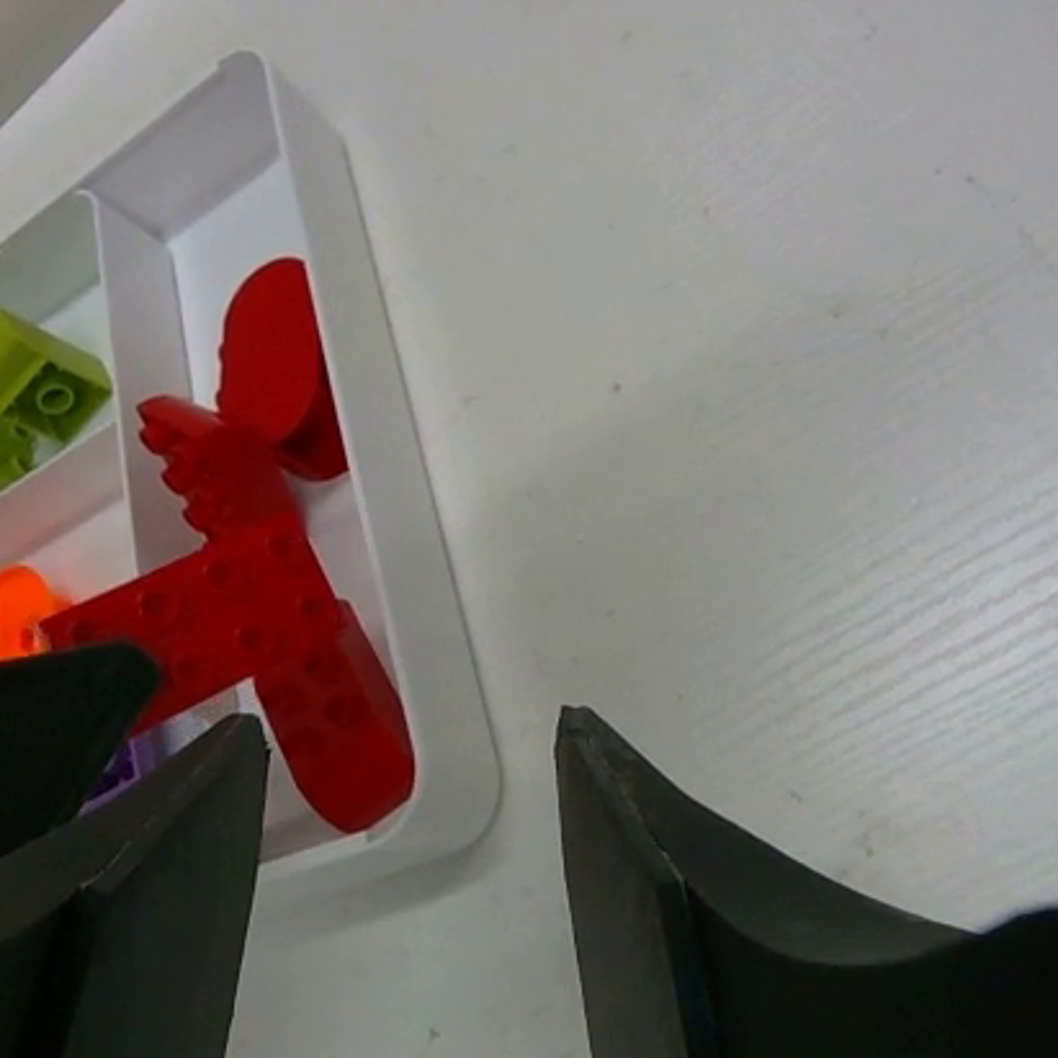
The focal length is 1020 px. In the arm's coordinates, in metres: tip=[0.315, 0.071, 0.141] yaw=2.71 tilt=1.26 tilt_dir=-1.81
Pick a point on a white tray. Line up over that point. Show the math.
White tray: at (135, 266)
Spot straight below the gripper: (688, 818)
Error right in the image ~ -0.173 m
Error up in the image ~ 0.206 m
Image right, in the arm's axes = (cos(yaw), sin(yaw)) = (cos(2.71), sin(2.71)) = (-0.908, 0.418)
Image up, in the arm's axes = (-sin(yaw), cos(yaw)) = (-0.418, -0.908)
Move = error right * image right + error up * image up = -0.173 * (-0.908, 0.418) + 0.206 * (-0.418, -0.908) = (0.071, -0.259) m
New position = tip + move = (0.315, 0.071) + (0.071, -0.259) = (0.386, -0.188) m
Distance to move = sqrt(0.071**2 + (-0.259)**2) = 0.269 m
Lined up already (within 0.02 m)? 0.269 >= 0.02, so no
